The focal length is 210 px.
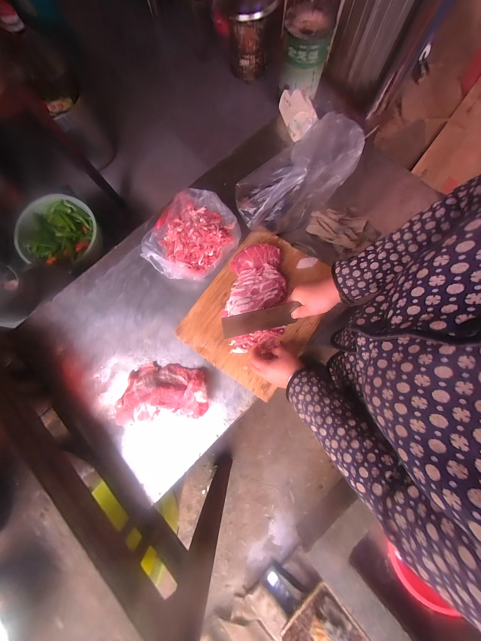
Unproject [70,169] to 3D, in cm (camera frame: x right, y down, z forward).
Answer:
(-107.1, -95.0, 134.1)

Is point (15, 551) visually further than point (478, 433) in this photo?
Yes

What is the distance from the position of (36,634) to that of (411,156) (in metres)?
2.376

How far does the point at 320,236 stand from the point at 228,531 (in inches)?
54.82

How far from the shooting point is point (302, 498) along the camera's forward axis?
1.069 m

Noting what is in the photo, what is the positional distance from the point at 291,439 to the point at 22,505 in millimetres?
1048

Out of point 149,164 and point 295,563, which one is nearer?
point 295,563

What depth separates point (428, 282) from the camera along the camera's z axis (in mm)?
216

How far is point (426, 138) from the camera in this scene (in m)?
1.356

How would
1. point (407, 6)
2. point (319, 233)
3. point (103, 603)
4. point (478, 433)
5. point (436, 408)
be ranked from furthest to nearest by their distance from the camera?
point (407, 6) → point (319, 233) → point (103, 603) → point (436, 408) → point (478, 433)

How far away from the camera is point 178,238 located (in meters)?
0.582

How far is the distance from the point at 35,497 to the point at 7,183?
1806mm

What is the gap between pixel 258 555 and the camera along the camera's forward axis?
3.370 feet

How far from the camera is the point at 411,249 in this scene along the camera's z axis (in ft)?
1.033

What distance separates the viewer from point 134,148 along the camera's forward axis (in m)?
1.369

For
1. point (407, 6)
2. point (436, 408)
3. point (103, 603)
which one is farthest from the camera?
point (407, 6)

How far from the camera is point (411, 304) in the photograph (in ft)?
0.745

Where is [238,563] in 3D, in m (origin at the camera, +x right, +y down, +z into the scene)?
(-0.009, 1.183, 1.036)

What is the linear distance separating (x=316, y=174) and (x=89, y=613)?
0.952 meters

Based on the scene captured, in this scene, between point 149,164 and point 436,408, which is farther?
point 149,164

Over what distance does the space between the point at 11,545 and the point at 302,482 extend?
1.104m

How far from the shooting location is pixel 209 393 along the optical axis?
1.791 ft

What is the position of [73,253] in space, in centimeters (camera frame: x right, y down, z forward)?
(-69.0, -27.7, 87.9)
